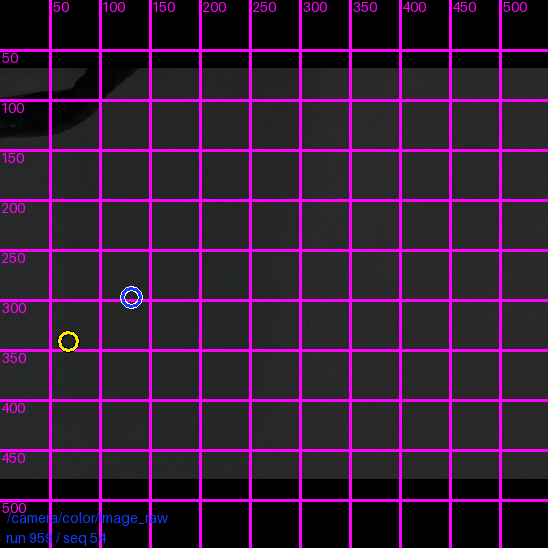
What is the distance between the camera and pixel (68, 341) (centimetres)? Pixel (68, 341) sits about 58.3cm away.
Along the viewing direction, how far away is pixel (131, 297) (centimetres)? Somewhere near 55.9cm.
